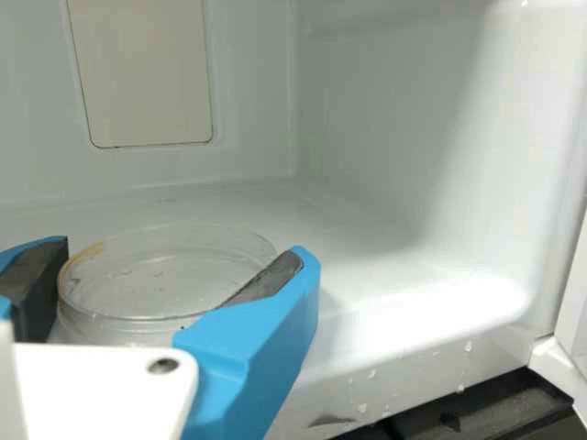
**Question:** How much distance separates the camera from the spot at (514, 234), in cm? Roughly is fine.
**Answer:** about 19cm

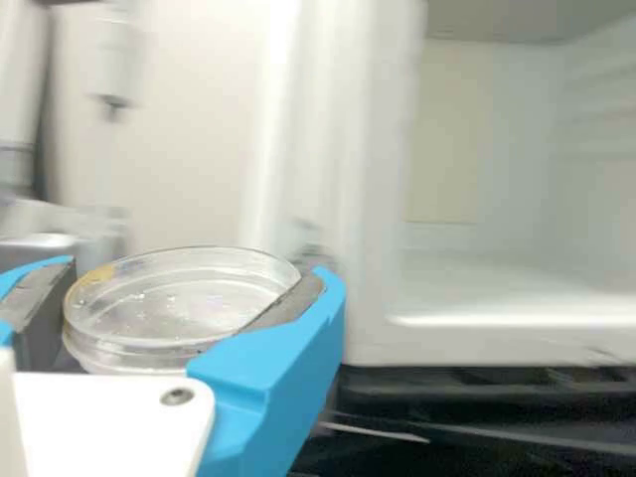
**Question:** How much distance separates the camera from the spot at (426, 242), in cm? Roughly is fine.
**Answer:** about 60cm

